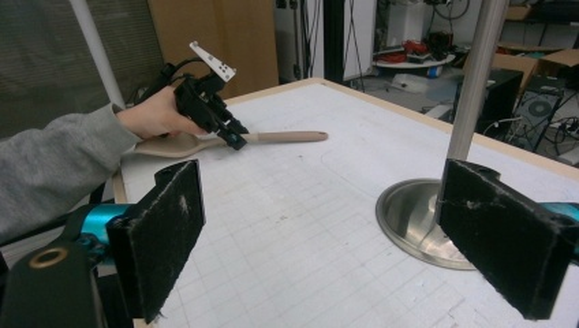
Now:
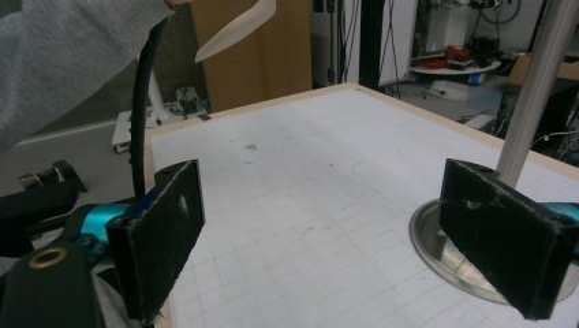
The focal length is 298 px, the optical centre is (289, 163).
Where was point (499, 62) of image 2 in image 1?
[453, 55]
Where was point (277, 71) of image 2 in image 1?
[243, 68]
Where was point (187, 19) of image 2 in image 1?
[146, 16]
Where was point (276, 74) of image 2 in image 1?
[242, 71]
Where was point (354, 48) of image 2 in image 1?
[318, 44]
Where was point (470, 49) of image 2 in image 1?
[427, 44]
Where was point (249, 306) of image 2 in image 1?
[228, 294]
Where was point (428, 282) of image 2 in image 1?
[393, 257]
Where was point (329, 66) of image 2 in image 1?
[295, 62]
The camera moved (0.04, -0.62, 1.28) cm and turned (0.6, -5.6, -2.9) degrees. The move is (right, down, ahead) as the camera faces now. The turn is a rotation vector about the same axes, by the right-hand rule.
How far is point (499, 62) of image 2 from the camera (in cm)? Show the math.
In image 1: (453, 55)
Lens distortion: small
Without the rotation = (453, 55) rotated by (-0.6, 5.6, 2.9) degrees = (498, 62)
Parallax in x = 498 - 499 = -1 px, too small to triangulate
Depth ≈ 318.5 cm
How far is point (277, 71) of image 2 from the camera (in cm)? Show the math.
In image 1: (243, 68)
Lens distortion: small
Without the rotation = (243, 68) rotated by (-0.6, 5.6, 2.9) degrees = (277, 71)
Parallax in x = 277 - 277 = 0 px, too small to triangulate
Depth ≈ 212.3 cm
